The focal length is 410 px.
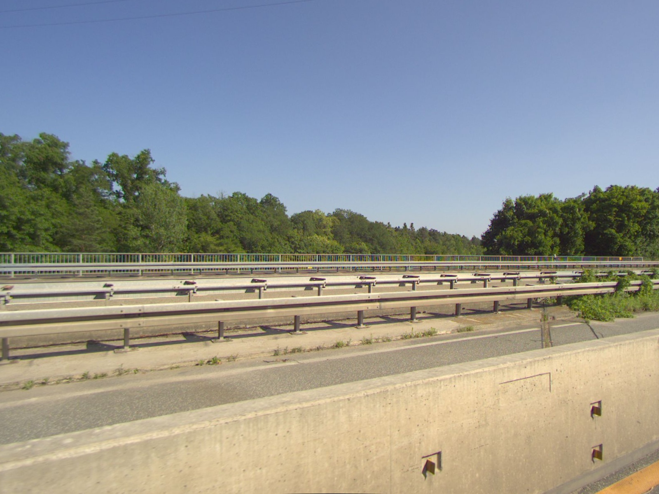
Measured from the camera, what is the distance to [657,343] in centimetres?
320

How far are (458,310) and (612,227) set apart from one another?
54804 mm

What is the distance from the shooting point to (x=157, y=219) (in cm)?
5761

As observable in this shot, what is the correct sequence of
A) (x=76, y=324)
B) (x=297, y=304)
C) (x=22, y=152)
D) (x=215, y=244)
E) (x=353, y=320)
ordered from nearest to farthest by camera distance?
1. (x=76, y=324)
2. (x=297, y=304)
3. (x=353, y=320)
4. (x=22, y=152)
5. (x=215, y=244)

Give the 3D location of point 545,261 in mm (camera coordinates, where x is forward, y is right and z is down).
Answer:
(34863, 18695, 1195)

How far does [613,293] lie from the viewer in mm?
11352

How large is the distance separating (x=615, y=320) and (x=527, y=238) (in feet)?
105

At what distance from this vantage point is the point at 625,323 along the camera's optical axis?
8.78 metres

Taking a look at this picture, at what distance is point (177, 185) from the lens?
7305 centimetres

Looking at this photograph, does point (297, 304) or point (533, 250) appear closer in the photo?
point (297, 304)

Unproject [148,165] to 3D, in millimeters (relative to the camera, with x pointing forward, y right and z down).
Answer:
(66791, -29600, -12831)

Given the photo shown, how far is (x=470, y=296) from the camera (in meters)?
8.86

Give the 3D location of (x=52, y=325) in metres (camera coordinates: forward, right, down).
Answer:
(5.01, -3.39, 0.92)

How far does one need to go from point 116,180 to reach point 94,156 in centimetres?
623

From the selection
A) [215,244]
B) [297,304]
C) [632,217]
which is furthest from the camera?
[215,244]

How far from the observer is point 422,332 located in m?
7.38

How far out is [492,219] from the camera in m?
47.1

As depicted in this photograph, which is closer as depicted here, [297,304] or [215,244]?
[297,304]

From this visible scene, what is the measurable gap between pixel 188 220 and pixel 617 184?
63917 millimetres

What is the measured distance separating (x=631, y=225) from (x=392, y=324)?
52.0 metres

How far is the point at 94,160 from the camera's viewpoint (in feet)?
225

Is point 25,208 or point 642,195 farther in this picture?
point 642,195

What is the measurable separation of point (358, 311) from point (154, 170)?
237 ft
